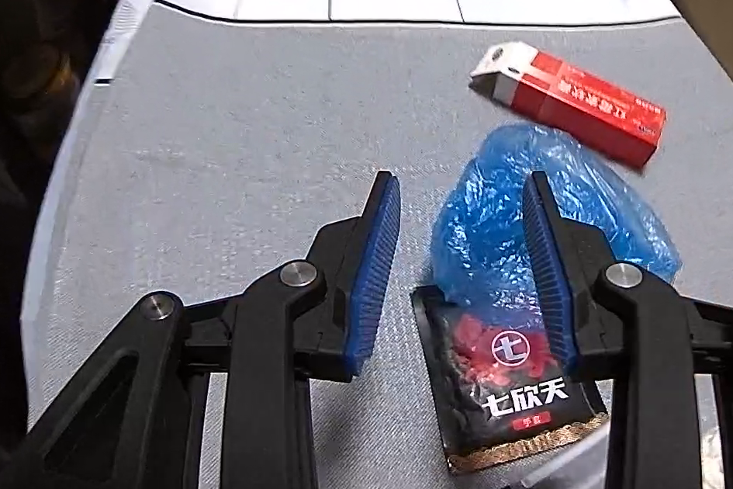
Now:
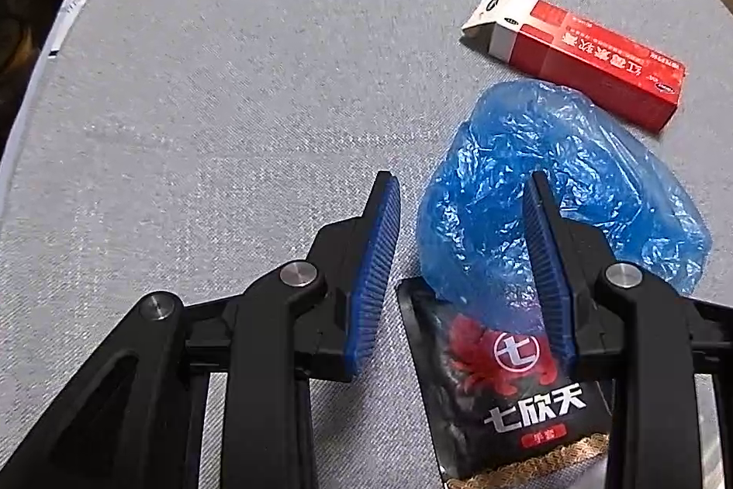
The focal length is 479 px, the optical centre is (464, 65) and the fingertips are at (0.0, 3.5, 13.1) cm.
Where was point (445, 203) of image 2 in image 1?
[455, 223]
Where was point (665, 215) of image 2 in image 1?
[640, 239]
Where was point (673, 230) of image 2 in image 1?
[646, 252]
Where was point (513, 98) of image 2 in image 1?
[512, 139]
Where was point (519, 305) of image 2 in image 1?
[513, 307]
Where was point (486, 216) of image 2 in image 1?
[488, 235]
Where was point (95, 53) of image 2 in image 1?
[144, 84]
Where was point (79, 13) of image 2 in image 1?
[127, 47]
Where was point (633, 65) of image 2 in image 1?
[619, 110]
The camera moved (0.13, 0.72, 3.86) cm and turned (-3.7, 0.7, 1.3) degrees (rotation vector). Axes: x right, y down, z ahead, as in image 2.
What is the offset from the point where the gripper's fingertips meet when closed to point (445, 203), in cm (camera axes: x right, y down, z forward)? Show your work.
In image 1: (455, 223)
Lens distortion: too large to triangulate
Estimated depth ≈ 14.3 cm
Right of the camera ≈ -0.6 cm
Down from the camera ≈ 4.3 cm
Offset = (right, down, depth) − fingertips = (-0.6, 4.3, 14.3) − (0.0, 3.5, 13.1) = (-0.6, 0.8, 1.2) cm
Is that point where the fingertips would close? maybe
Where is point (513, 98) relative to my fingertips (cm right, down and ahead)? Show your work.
In image 1: (512, 139)
Lens distortion: small
Corrected for the turn = (512, 139) rotated by (3.7, -0.7, -1.3) degrees = (507, 107)
Parallax in y = 107 − 98 = 9 px, too small to triangulate
Estimated depth ≈ 17.7 cm
Right of the camera = (x − centre x) × depth / focal length = (513 − 464) × 17.7 / 479 = 1.8 cm
Down from the camera = (y − centre y) × depth / focal length = (98 − 65) × 17.7 / 479 = 1.2 cm
Offset = (right, down, depth) − fingertips = (1.8, 1.2, 17.7) − (0.0, 3.5, 13.1) = (1.8, -2.3, 4.6) cm
Is that point where the fingertips would close? no
